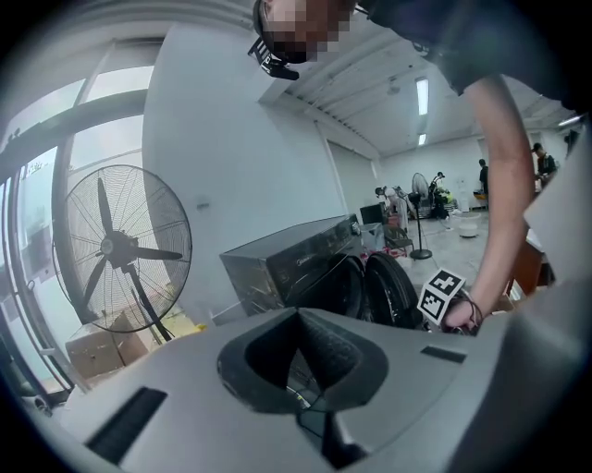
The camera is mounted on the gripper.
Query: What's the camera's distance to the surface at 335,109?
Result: 2.412 m
